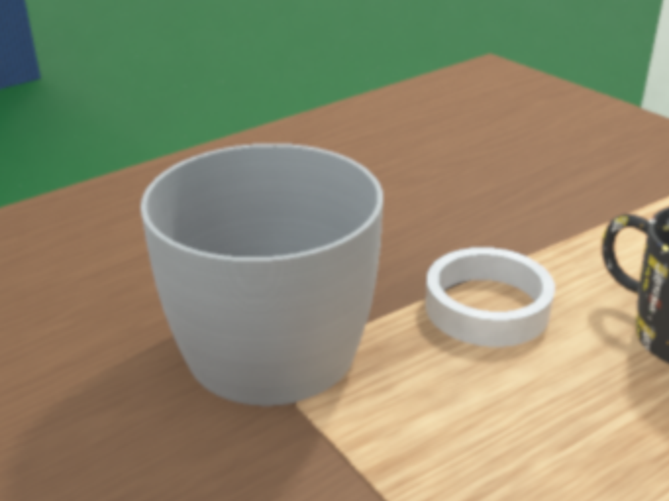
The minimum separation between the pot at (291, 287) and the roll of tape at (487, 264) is 5 centimeters.
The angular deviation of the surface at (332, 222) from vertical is 6°.
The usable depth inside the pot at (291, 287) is 12 centimeters.
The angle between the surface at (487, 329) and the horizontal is 89°.
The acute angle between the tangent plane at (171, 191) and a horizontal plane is 89°.
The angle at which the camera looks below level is 32°.
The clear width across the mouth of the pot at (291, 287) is 14 centimeters.
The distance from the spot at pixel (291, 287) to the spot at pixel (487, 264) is 23 centimeters.
